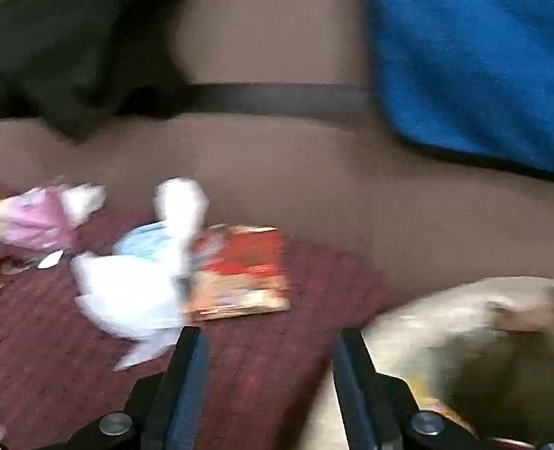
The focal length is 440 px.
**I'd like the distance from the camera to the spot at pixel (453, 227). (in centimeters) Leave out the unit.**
27.3

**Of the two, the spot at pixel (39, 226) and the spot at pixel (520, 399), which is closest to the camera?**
spot at pixel (520, 399)

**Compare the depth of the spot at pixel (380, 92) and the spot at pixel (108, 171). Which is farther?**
spot at pixel (108, 171)

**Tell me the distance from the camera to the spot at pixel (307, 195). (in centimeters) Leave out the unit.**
31.0

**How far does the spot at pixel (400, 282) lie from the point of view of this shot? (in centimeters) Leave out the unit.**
31.5

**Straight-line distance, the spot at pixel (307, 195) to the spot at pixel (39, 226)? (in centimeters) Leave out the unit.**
21.4

